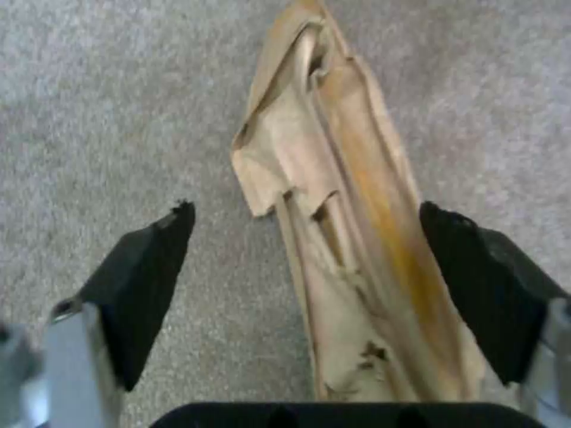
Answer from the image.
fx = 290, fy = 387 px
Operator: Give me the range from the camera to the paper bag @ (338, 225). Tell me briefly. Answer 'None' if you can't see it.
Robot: Maybe 13.4 cm.
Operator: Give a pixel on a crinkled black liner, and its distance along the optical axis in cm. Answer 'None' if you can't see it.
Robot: None
